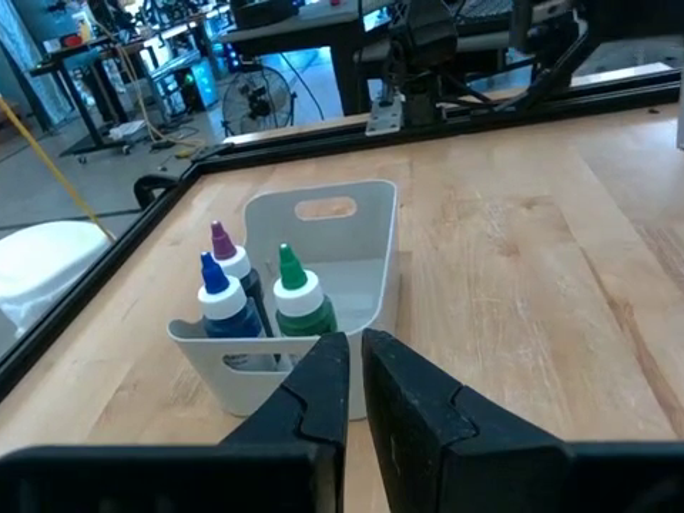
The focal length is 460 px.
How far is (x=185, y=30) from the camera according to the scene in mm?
4080

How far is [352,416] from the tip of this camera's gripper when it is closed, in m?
0.215

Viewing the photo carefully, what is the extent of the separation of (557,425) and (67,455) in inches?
11.75

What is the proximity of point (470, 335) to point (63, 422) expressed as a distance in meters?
0.330

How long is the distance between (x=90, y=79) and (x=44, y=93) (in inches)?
31.15

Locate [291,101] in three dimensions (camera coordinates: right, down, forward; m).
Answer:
(-0.348, -1.047, 3.124)

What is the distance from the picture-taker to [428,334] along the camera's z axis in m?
0.363

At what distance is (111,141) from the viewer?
12.784 feet

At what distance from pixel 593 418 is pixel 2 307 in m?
1.357

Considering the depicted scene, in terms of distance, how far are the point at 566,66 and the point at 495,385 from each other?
0.518m

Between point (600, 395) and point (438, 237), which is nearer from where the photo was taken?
point (600, 395)

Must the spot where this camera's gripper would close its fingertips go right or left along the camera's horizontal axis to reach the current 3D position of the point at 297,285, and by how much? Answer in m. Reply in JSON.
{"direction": "left", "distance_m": 0.028}

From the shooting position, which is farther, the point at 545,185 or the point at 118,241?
the point at 118,241

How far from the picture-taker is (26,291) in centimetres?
112.6

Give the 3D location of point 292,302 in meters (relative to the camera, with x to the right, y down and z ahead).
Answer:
(-0.029, 0.026, 0.262)

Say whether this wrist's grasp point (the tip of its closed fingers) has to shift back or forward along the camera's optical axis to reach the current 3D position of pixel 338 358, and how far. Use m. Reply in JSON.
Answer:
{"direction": "back", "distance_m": 0.022}

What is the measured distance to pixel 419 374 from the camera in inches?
3.19

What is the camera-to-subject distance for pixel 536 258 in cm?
41.7

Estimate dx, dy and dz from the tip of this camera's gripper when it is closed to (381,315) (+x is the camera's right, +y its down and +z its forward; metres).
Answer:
(0.022, 0.016, 0.180)

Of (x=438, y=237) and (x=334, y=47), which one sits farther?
(x=334, y=47)

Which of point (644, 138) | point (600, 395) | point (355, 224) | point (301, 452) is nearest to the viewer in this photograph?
point (301, 452)

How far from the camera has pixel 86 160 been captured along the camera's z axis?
3991mm

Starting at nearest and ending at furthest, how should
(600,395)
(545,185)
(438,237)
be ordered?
(600,395) < (438,237) < (545,185)

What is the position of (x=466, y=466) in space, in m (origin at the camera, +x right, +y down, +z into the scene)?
(0.014, 0.025, 0.055)

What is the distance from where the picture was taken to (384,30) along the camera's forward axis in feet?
3.663

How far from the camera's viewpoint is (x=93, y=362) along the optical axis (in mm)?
412

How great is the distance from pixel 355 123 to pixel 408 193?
0.301 m
